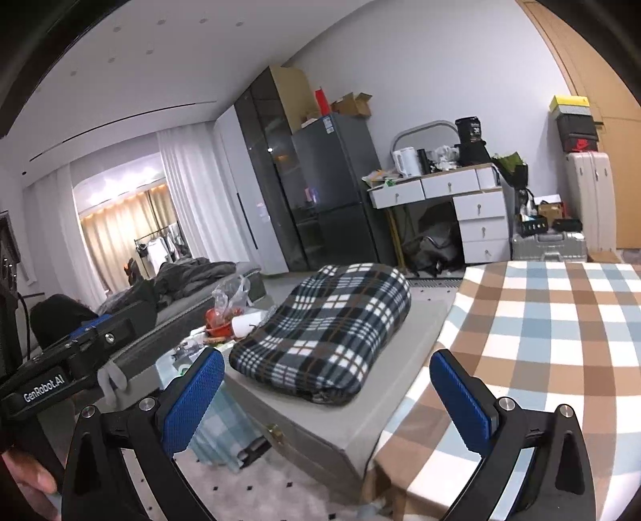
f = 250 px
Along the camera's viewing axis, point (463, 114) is 1.281 metres out.
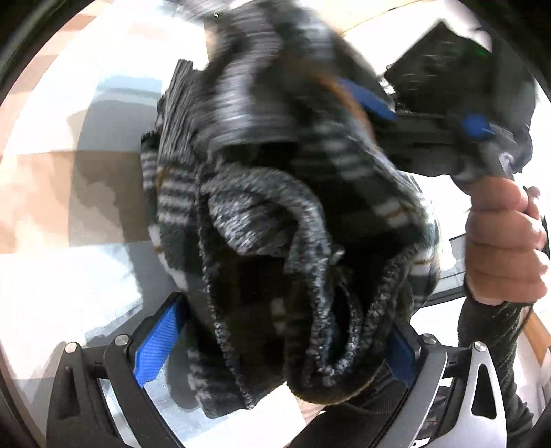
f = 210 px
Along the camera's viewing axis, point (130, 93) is 0.143 metres out.
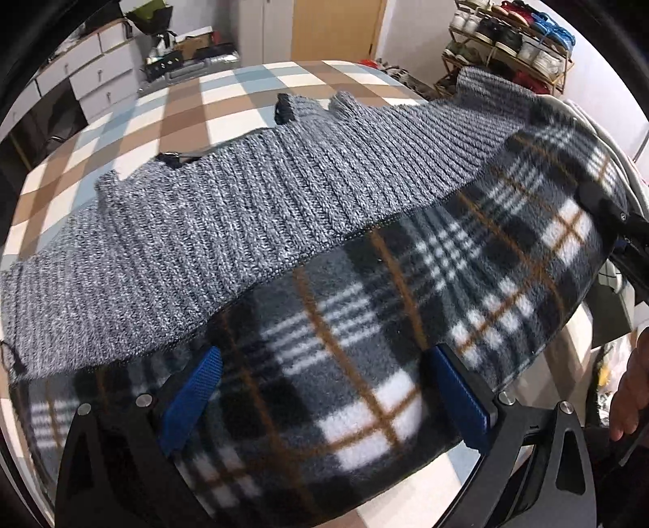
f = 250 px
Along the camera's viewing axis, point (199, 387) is 0.089 metres out.
